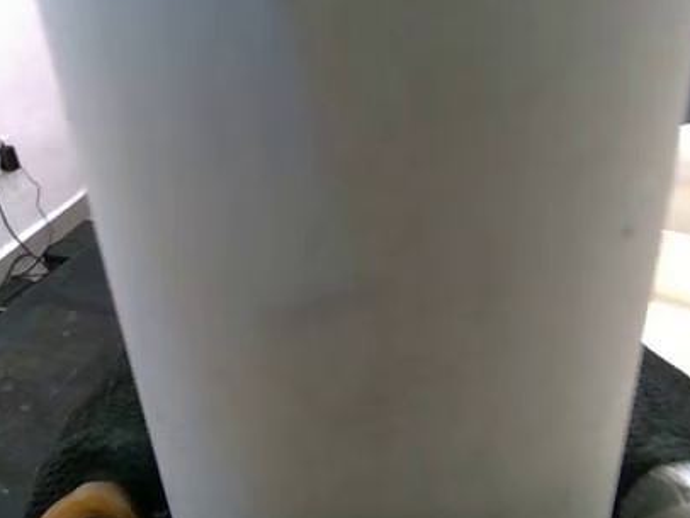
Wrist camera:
How much farther into the scene does point (79, 369) lie than point (11, 484)?
(A) 52 mm (B) 103 mm
Answer: A
If I'm looking through this camera, how far away is point (291, 379)?
(A) 95 mm (B) 157 mm (C) 258 mm (D) 58 mm
Answer: D
Determine whether point (677, 376) or point (458, 170) is closer to the camera.
(A) point (677, 376) (B) point (458, 170)
Answer: B
